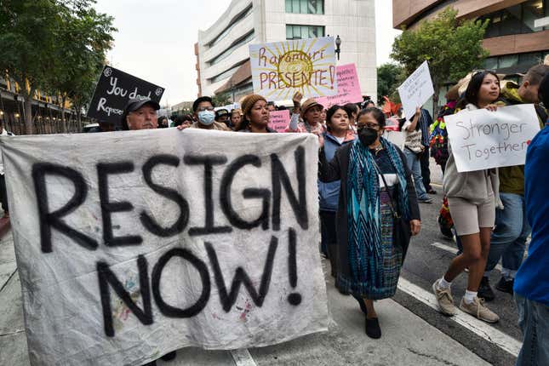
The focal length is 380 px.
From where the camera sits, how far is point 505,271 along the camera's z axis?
3.37 m

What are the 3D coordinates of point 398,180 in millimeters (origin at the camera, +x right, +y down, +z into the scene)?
(878, -15, 2695)

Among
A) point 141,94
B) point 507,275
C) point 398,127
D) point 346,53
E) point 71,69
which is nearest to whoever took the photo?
point 507,275

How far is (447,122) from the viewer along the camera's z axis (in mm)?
2873

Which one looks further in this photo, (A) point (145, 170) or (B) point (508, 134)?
(B) point (508, 134)

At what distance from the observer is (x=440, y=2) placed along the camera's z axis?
4009 cm

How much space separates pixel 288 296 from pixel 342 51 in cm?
4154

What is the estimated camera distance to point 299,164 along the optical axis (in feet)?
8.61

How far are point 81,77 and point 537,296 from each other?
762 inches

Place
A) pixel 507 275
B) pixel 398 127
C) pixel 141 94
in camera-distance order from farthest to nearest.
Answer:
pixel 398 127 → pixel 141 94 → pixel 507 275

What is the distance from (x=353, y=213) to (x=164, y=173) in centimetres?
131

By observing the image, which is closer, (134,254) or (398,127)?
(134,254)

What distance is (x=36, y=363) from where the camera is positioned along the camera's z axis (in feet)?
7.04

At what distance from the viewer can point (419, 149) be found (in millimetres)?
6730

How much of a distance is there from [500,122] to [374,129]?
987 millimetres

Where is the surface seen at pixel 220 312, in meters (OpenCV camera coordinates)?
(-0.35, 0.83, 2.44)

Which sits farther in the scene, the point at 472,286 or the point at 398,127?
the point at 398,127

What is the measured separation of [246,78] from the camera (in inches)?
1821

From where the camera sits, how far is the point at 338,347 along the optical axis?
2621 mm

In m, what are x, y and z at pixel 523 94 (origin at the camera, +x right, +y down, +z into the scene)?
(2.04, -0.73, 3.12)

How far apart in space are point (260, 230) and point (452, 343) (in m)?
1.53

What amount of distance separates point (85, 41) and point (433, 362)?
623 inches

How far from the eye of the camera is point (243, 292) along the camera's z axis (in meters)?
2.49
